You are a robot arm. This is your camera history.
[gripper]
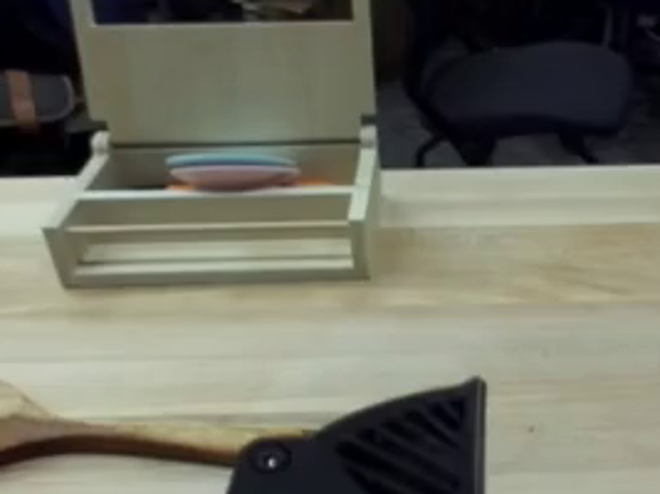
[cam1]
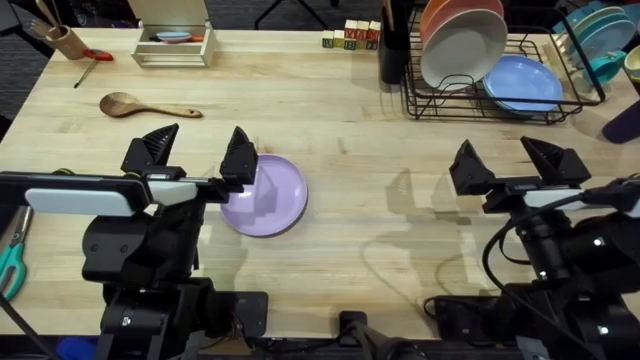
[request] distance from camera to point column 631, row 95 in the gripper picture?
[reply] about 1.89 metres
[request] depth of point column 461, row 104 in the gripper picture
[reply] about 1.87 metres
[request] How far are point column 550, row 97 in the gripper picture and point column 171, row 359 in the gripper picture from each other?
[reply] about 1.51 metres
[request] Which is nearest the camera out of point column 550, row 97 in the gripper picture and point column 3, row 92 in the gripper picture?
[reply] point column 3, row 92 in the gripper picture
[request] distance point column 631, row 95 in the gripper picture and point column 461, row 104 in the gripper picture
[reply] about 0.38 metres
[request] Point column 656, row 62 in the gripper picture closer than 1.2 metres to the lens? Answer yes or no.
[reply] no
